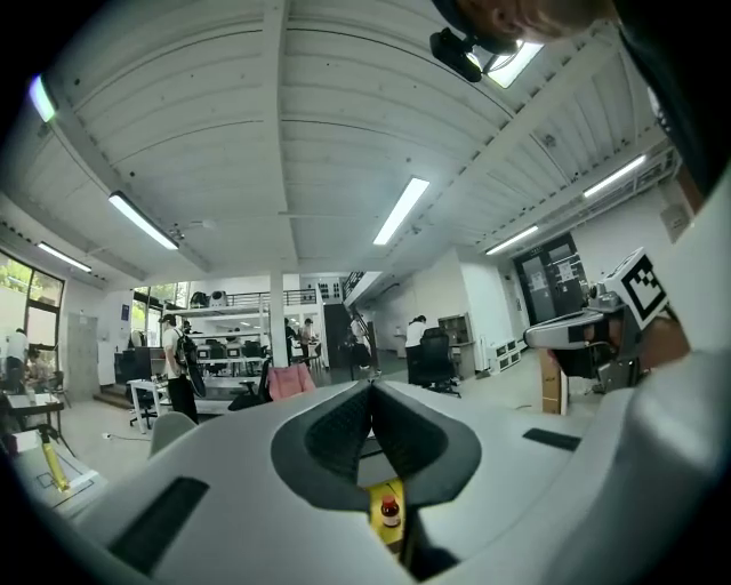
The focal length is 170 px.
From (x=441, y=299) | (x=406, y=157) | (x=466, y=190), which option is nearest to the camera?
(x=406, y=157)

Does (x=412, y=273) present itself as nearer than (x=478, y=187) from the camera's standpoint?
No

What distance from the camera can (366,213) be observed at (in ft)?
7.626

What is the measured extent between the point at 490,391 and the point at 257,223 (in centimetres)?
431.6

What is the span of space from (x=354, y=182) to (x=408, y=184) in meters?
0.675

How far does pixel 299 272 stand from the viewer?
334.0cm

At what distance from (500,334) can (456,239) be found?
240.3 cm

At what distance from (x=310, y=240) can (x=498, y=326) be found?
4354 mm

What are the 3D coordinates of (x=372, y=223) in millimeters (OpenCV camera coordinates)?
(64, -1099, 2580)

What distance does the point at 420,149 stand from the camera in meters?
1.392

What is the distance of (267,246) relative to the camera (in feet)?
8.925

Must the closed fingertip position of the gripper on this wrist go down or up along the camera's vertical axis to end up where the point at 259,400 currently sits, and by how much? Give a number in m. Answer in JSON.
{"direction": "down", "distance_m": 1.334}

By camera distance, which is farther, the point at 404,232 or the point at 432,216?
the point at 404,232

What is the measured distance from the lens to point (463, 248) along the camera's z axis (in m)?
3.610

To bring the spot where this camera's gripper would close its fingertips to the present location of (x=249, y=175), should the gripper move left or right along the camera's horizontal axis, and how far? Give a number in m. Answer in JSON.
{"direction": "left", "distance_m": 1.232}

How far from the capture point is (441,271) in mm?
3915

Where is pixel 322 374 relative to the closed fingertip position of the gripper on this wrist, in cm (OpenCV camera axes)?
(-118.3, 199.7, 399.5)

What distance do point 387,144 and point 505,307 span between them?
431.0cm

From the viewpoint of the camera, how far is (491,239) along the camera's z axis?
3274mm

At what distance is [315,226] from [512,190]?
302.6 centimetres

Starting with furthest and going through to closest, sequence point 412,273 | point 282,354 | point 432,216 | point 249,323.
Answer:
point 249,323, point 412,273, point 282,354, point 432,216

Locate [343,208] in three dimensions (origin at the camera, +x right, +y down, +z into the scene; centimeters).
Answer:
(-34.2, -114.5, 216.7)

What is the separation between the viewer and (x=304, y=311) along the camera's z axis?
601.5cm

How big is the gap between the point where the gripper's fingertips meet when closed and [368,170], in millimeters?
2045

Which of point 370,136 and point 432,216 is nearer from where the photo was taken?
point 370,136

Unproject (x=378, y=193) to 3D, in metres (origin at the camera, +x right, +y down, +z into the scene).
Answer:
(0.122, -1.252, 1.982)

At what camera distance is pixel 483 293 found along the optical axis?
348.9cm
